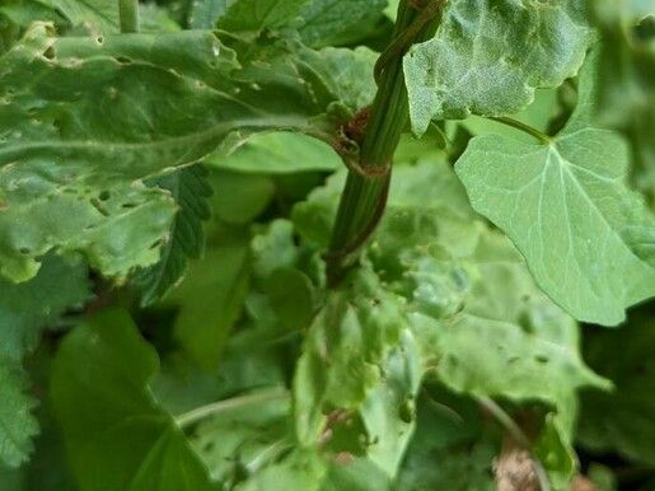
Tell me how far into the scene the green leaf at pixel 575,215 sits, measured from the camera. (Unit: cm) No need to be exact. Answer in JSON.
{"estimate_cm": 38}
